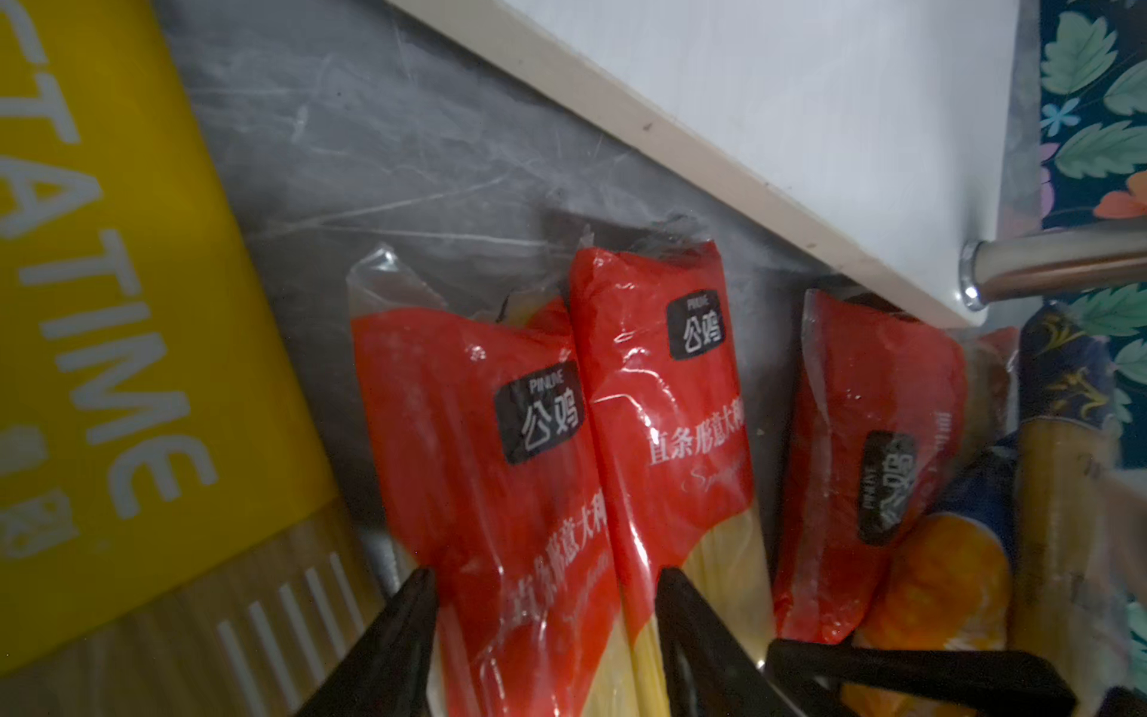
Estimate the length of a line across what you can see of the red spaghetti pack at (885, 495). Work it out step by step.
Real size ~ 12.8 cm
Edges: (872, 596), (910, 321)
Size in the image = sqrt((910 - 872)**2 + (596 - 321)**2) = 278 px
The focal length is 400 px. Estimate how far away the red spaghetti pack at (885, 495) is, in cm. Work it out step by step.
Distance from the camera = focal length * real size / size in the image = 400 * 12.8 / 278 = 18.4 cm
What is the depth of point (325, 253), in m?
0.124
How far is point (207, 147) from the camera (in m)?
0.111
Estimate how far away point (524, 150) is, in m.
0.153
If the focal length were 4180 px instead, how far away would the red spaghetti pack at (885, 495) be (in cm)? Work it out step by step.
Distance from the camera = focal length * real size / size in the image = 4180 * 12.8 / 278 = 192.5 cm
